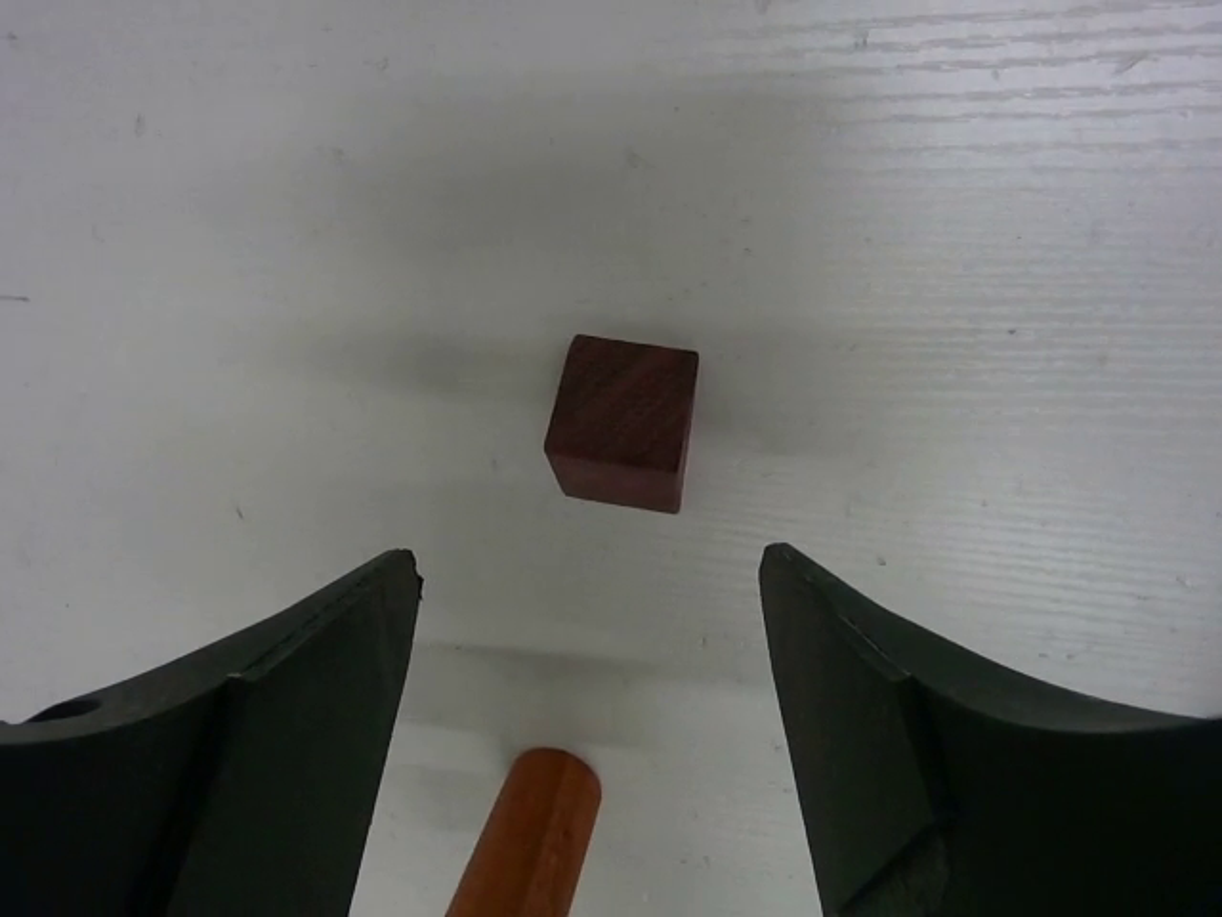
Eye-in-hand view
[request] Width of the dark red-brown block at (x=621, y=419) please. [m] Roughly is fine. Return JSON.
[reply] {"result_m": 0.03}
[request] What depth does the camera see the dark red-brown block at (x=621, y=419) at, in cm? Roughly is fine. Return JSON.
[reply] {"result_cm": 16}
